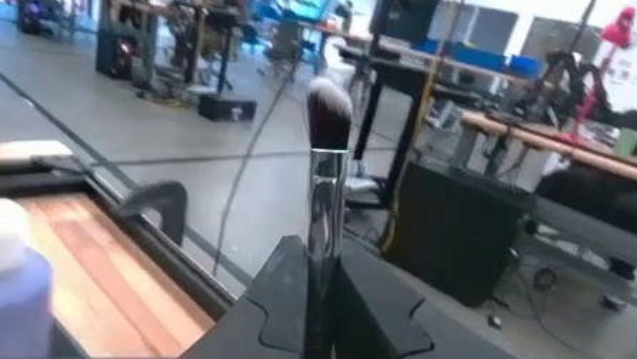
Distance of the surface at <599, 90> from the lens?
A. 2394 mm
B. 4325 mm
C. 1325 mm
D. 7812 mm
A
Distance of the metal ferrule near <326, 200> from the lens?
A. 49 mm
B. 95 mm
B
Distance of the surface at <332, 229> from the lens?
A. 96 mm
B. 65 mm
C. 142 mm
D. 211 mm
A
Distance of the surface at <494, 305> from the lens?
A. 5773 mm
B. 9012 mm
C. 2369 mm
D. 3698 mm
C
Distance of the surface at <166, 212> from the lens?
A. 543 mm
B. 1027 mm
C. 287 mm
A
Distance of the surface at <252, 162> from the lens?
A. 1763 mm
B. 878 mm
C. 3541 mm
C
